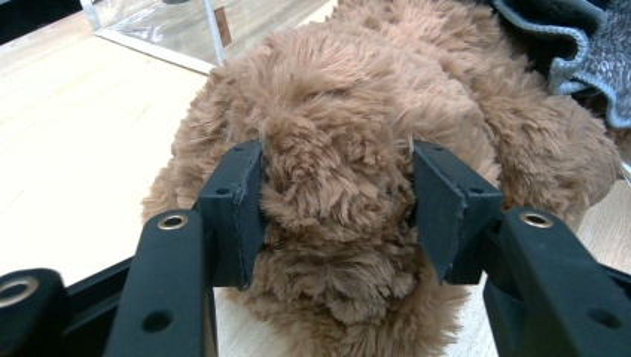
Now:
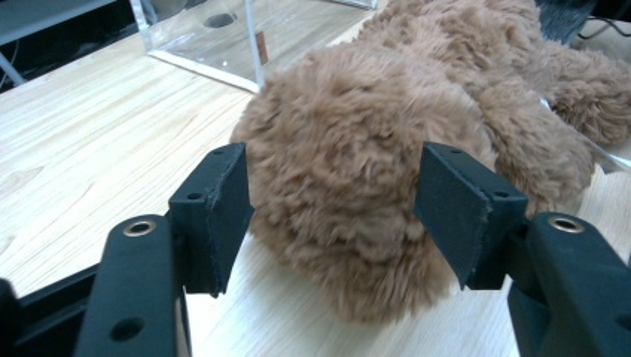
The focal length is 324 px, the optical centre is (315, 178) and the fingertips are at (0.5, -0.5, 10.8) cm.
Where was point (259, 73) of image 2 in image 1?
[222, 56]
